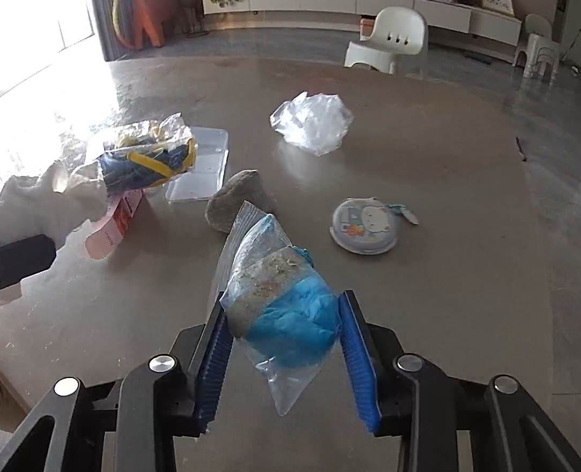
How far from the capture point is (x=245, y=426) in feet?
0.542

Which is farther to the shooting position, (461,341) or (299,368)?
(461,341)

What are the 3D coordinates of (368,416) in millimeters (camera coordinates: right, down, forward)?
(19, 43, 69)

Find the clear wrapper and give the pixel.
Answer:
(312, 123)

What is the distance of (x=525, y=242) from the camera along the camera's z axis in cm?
24.9

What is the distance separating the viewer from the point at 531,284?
0.218 meters

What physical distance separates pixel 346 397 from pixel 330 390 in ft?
0.034

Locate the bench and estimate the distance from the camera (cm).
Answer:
(474, 203), 28.6 cm

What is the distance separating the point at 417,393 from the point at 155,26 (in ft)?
10.092

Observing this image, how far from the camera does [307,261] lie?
4.96 inches

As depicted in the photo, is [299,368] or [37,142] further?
[37,142]

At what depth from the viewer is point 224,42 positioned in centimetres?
225.1

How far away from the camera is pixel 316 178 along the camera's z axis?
316 millimetres

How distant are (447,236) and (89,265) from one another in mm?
313

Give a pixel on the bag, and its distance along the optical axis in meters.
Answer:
(282,299), 0.111 meters

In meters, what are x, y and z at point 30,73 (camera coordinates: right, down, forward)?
(-2.879, -1.759, 2.416)

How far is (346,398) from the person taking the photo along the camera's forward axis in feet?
0.577

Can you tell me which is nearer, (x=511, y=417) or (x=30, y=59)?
(x=511, y=417)

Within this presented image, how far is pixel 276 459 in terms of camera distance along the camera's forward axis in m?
0.152

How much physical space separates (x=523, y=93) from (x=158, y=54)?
2723 mm
